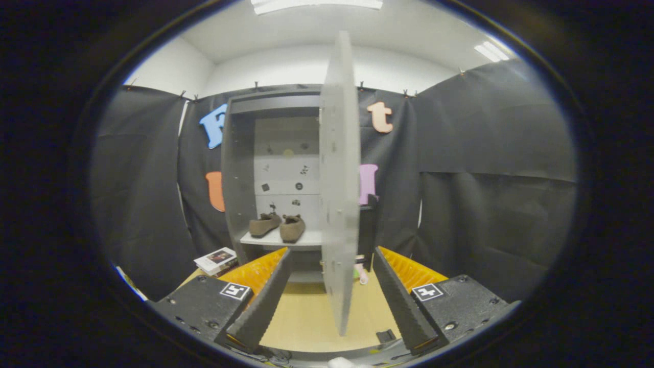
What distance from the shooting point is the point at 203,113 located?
0.912 metres

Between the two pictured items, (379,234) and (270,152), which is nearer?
(270,152)

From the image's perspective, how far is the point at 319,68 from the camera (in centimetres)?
103.4

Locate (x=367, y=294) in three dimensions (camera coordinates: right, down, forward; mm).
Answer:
(160, 535, 603)

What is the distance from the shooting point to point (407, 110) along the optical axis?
107.9 cm

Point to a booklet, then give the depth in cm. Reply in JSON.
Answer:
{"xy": [217, 259], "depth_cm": 65.5}

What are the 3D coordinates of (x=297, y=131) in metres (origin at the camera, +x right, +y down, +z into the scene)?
(-0.176, -0.342, 0.785)

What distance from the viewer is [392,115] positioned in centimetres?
106.7

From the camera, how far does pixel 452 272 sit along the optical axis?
0.776m

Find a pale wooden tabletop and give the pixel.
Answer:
(307, 317)

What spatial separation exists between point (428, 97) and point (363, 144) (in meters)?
0.689

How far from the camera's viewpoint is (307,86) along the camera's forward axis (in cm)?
100.6

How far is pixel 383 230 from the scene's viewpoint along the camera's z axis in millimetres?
1176

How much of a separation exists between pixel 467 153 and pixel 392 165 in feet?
1.783

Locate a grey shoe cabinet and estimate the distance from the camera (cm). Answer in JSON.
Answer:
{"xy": [240, 168], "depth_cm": 63.7}

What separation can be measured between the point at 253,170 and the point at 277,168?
0.424 ft

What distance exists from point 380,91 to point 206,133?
1.381 m

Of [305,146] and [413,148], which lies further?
[413,148]

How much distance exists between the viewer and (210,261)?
0.623m

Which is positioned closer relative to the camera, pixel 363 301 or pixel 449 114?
pixel 363 301
